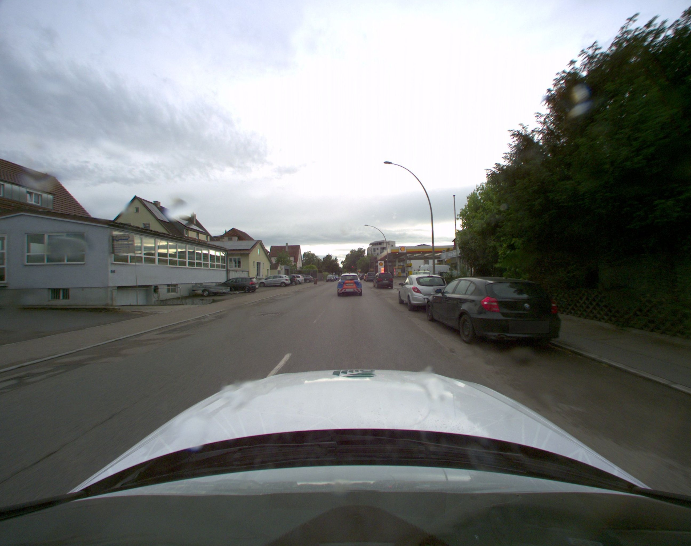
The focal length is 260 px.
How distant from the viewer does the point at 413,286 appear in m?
10.1

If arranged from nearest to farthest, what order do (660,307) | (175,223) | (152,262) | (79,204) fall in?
(660,307) → (152,262) → (79,204) → (175,223)

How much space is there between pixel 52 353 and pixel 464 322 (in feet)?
29.9

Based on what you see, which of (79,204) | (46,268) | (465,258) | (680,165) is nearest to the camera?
(680,165)

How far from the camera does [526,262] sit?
29.9ft

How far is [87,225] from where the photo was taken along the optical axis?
1444cm

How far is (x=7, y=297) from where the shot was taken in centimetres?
1440

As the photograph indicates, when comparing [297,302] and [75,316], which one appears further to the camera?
[297,302]

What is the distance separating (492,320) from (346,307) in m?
7.20

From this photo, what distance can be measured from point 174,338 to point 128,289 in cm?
1312

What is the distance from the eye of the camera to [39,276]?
1440 centimetres

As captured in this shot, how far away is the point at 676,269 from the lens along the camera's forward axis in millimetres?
5273

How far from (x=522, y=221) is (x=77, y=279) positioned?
2122 cm

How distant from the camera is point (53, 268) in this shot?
47.3 ft

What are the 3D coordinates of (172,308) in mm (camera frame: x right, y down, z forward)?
(-9065, 1836, 13171)

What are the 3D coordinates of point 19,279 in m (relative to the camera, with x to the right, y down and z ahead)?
(-18.44, 0.44, 14.39)

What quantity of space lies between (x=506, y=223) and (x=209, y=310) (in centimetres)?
1323

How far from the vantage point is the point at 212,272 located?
25468 mm

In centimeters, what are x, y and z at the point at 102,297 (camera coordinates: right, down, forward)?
(-1383, 145, 1443)

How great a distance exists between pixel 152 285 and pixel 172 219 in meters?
25.4

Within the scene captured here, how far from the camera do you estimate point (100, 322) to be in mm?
9009

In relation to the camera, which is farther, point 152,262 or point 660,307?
point 152,262

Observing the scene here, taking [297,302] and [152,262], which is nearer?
[297,302]
